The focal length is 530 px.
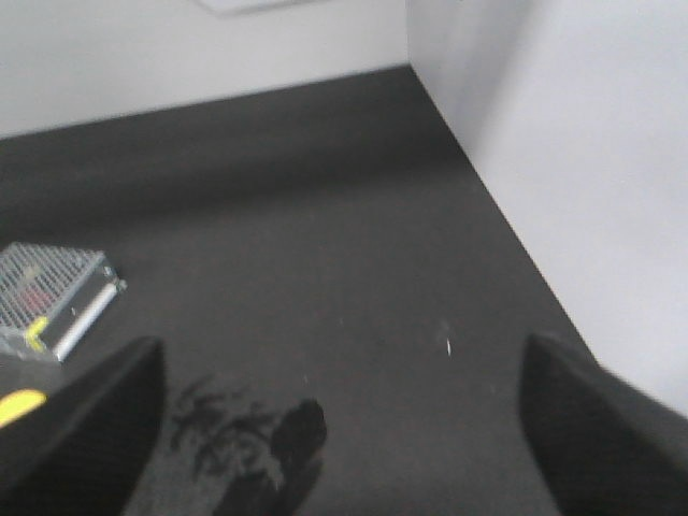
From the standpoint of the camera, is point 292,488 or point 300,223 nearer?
point 292,488

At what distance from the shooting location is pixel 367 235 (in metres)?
0.524

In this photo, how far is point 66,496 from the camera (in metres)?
0.080

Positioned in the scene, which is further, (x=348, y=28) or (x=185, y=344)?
(x=348, y=28)

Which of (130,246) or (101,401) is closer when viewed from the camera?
(101,401)

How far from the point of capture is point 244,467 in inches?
14.25

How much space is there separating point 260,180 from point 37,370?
0.980ft

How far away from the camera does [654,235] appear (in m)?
0.294

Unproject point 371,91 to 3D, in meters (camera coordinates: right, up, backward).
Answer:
(0.040, 0.213, -0.763)

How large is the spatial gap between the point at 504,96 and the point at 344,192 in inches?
7.77

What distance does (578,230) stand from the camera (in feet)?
1.232

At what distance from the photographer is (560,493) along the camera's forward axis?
104mm

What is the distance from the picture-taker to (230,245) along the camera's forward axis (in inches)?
21.35

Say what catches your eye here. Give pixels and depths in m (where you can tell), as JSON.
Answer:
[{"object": "white wall", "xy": [581, 160], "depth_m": 0.356}, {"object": "yellow cap", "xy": [18, 406]}]

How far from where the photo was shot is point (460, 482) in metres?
0.335

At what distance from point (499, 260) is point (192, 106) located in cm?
53.5

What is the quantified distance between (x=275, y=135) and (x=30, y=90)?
0.371m

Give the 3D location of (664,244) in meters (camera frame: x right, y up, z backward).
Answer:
(0.171, -0.002, -0.287)
